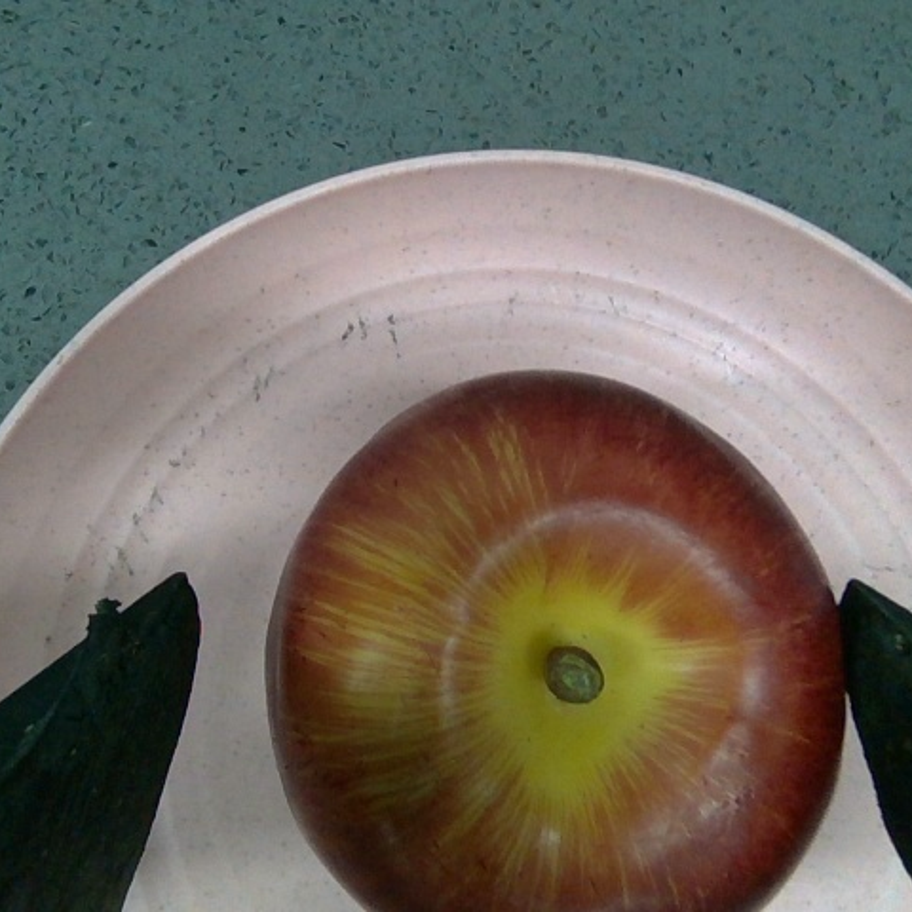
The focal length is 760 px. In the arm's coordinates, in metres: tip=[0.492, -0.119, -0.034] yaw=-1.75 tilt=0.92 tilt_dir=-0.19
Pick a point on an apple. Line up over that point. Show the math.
Apple: at (555, 683)
Where the gripper would land: (514, 605)
Error right in the picture: about 0.003 m
Error up in the picture: about -0.013 m
Picture right, in the arm's axes = (cos(yaw), sin(yaw)) = (cos(-1.75), sin(-1.75)) = (-0.178, -0.984)
Picture up, in the arm's axes = (-sin(yaw), cos(yaw)) = (0.984, -0.178)
Move = error right * picture right + error up * picture up = 0.003 * (-0.178, -0.984) + (-0.013) * (0.984, -0.178) = (-0.013, -0.001) m
Goal = tip + move = (0.492, -0.119) + (-0.013, -0.001) = (0.479, -0.120) m
Length of the move = sqrt((-0.013)^2 + (-0.001)^2) = 0.013 m
Already lined up (within 0.02 m)? 0.013 < 0.02, so yes
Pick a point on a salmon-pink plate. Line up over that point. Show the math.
Salmon-pink plate: at (183, 436)
Where the gripper would land: (514, 605)
Error right in the picture: about -0.060 m
Error up in the picture: about 0.042 m
Picture right, in the arm's axes = (cos(yaw), sin(yaw)) = (cos(-1.75), sin(-1.75)) = (-0.178, -0.984)
Picture up, in the arm's axes = (-sin(yaw), cos(yaw)) = (0.984, -0.178)
Move = error right * picture right + error up * picture up = -0.060 * (-0.178, -0.984) + 0.042 * (0.984, -0.178) = (0.052, 0.052) m
Goal = tip + move = (0.492, -0.119) + (0.052, 0.052) = (0.544, -0.067) m
Length of the move = sqrt(0.052^2 + 0.052^2) = 0.074 m
Already lined up (within 0.02 m)? 0.074 >= 0.02, so no
